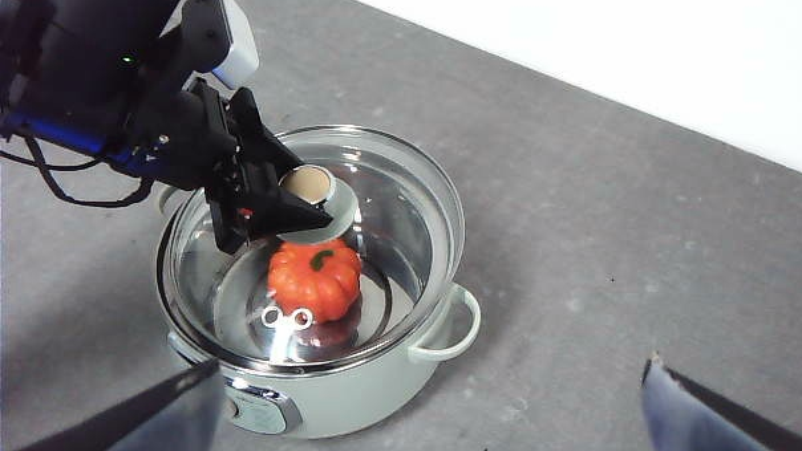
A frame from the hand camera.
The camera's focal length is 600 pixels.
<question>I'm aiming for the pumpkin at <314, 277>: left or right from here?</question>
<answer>left</answer>
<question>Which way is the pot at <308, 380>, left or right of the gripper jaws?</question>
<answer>left</answer>
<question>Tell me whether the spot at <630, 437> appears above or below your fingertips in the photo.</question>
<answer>below</answer>
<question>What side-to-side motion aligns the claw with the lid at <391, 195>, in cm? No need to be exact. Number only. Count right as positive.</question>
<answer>-4</answer>
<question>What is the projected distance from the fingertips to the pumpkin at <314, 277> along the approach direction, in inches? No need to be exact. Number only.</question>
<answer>14</answer>
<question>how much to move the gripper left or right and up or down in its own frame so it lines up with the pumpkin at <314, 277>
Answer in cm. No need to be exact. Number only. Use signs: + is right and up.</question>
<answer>-10, -12</answer>
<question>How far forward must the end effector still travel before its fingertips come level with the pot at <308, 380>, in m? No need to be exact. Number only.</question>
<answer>0.24</answer>
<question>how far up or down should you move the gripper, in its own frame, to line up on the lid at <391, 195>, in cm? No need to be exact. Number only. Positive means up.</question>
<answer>-7</answer>
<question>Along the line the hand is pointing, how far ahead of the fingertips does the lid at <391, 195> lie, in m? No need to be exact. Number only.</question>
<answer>0.42</answer>
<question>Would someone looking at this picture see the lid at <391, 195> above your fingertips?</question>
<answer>yes</answer>
